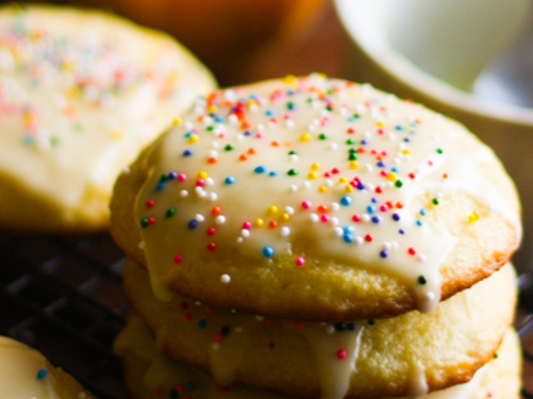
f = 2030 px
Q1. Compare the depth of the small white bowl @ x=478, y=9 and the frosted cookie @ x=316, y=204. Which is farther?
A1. the small white bowl

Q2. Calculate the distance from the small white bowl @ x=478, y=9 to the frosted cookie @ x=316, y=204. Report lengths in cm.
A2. The distance is about 12.4 centimeters.

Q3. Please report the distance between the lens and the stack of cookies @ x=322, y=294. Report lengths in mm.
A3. 346 millimeters from the camera.

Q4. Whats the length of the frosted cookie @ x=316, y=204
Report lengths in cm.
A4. Roughly 7.2 centimeters.

